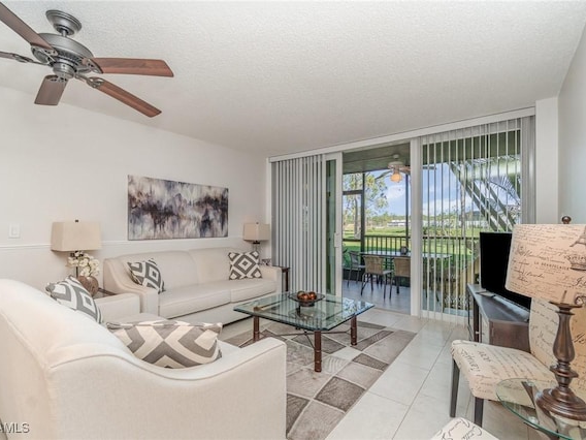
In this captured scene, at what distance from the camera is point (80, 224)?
2.87 m

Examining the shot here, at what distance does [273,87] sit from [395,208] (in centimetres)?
447

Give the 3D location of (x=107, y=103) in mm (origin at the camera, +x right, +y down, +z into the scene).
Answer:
(-1900, -1190, 3026)

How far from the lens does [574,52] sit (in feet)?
6.97

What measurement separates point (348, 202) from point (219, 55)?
17.0ft

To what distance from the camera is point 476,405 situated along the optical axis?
163cm

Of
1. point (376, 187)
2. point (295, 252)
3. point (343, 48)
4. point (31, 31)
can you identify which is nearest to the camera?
point (31, 31)

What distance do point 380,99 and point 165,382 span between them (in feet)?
9.40

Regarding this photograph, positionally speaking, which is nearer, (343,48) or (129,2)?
(129,2)

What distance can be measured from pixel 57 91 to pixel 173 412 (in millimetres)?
2150

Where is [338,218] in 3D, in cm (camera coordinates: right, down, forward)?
(71, -3, 469)

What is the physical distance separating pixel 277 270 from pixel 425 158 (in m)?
2.49

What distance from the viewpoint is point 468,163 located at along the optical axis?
11.7 feet

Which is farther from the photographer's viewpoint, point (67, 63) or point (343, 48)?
point (343, 48)

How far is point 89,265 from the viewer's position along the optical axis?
2.87m

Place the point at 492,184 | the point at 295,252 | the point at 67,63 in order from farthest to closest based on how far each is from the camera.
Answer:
the point at 295,252 > the point at 492,184 > the point at 67,63

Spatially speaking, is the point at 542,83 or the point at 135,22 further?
the point at 542,83

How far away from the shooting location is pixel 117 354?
2.95 feet

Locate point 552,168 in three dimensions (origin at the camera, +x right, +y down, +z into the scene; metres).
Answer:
(2.52, -0.50, 2.96)

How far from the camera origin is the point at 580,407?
1160 mm

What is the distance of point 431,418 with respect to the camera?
1.87 metres

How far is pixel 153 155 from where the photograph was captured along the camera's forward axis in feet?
12.4

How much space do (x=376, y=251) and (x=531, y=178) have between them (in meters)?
3.69
